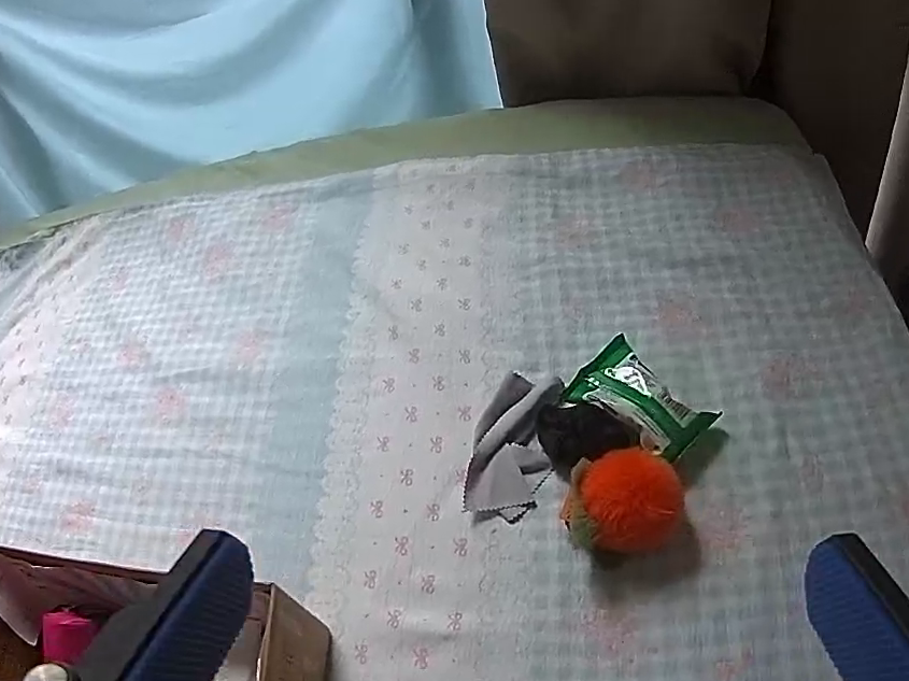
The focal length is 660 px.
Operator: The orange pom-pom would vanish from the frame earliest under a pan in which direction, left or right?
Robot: left
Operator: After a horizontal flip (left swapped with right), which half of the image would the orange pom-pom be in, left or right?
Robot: left
